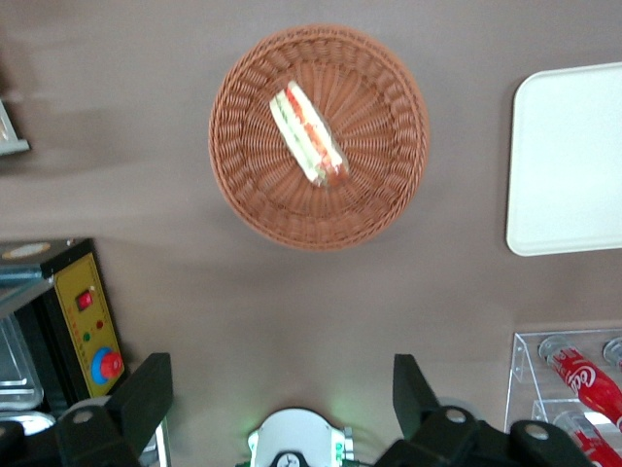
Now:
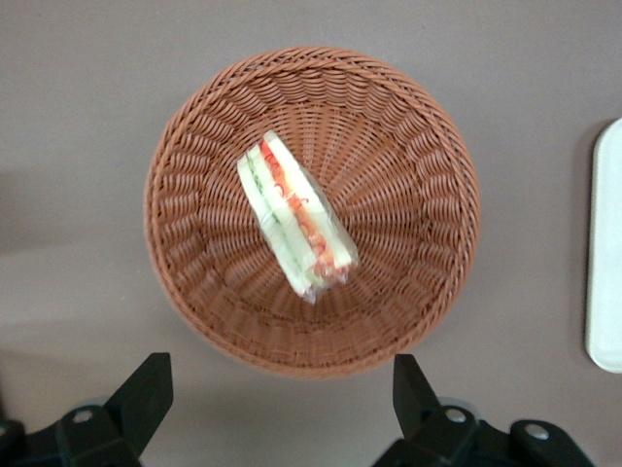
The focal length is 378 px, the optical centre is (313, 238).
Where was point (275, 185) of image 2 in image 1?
[296, 116]
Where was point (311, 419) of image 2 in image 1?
[315, 289]
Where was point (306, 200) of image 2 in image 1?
[316, 126]
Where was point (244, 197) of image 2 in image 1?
[273, 127]
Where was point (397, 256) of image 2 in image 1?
[376, 170]
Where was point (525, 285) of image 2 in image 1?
[465, 194]
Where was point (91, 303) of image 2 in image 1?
[165, 203]
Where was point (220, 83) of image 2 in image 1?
[260, 48]
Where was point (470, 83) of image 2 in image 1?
[430, 48]
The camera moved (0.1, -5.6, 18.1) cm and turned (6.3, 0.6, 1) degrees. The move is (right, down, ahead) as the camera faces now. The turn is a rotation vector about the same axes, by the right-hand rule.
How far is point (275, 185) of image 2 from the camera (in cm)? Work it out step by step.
In image 1: (296, 116)
Lens distortion: small
With the camera's turn undone = (296, 116) rotated by (-6.3, -0.6, -1) degrees = (291, 161)
Parallax in y = 161 - 185 = -24 px
Pixels from centre = 161 - 238 = -77 px
Depth = (focal length * move down - pixels from centre * move ahead) / parallax = (378 * (-5.6) - (-77) * 18.1) / (-24) = (-2116.8 - (-1393.7)) / (-24) = -723.1 / (-24) = 30.1 cm
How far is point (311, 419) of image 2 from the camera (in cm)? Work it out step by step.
In image 1: (315, 289)
Lens distortion: small
With the camera's turn undone = (315, 289) rotated by (-6.3, -0.6, -1) degrees = (312, 332)
Parallax in y = 332 - 419 = -87 px
Pixels from centre = 332 - 238 = 94 px
Depth = (focal length * move down - pixels from centre * move ahead) / parallax = (378 * (-5.6) - 94 * 18.1) / (-87) = (-2116.8 - 1701.4) / (-87) = -3818.2 / (-87) = 43.9 cm
